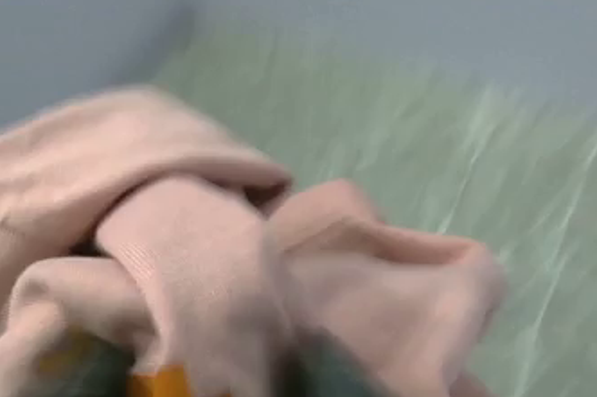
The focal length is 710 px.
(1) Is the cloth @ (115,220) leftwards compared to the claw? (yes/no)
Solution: Yes.
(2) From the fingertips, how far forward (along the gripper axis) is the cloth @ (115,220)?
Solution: 7 mm in the pointing direction.
